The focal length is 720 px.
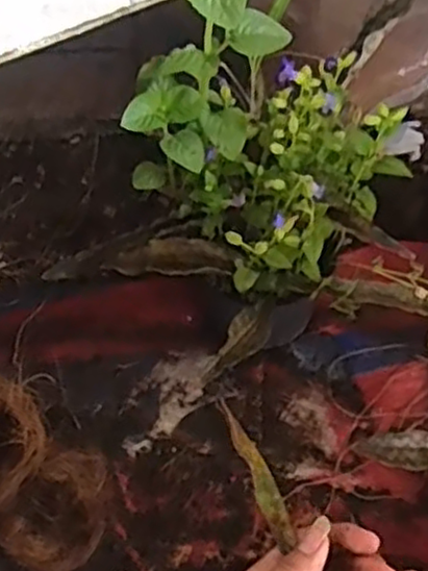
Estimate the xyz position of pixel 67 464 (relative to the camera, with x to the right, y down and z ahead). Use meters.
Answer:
(-0.132, 0.161, 0.631)

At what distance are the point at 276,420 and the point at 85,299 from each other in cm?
26.0

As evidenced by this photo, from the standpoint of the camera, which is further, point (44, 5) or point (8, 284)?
point (8, 284)

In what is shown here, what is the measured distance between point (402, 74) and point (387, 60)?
0.077 ft

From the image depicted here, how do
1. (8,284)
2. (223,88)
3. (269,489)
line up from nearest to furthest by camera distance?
(269,489) → (223,88) → (8,284)

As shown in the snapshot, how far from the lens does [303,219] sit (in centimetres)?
59.8

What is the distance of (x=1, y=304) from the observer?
0.813 meters

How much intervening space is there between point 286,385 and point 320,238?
22.5 cm

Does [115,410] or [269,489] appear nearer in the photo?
[269,489]

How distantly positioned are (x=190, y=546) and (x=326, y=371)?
0.780ft

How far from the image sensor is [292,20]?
2.868 feet

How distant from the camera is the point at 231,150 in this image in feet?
2.099

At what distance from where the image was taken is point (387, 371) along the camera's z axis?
777 millimetres

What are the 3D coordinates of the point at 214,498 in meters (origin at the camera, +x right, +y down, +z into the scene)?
(-0.001, 0.210, 0.704)

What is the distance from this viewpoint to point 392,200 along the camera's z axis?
0.970 meters

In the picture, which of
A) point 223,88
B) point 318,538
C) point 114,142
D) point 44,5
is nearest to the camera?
point 318,538

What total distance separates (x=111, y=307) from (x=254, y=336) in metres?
0.244

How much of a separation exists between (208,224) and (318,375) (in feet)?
0.737

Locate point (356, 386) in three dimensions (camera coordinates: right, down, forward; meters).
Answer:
(0.149, 0.107, 0.779)

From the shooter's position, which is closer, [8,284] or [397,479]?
[397,479]

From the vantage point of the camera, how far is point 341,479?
0.725 m

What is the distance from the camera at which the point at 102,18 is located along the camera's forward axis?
1.827 feet

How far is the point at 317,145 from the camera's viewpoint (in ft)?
2.226
